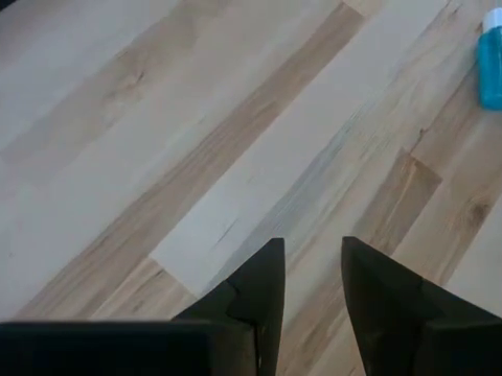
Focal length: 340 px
the white cap located at (498, 19) along-axis offset from the jaw tips: 22.9 cm
fingertip-to-white cap located at (498, 19) lateral offset: right by 17.4 cm
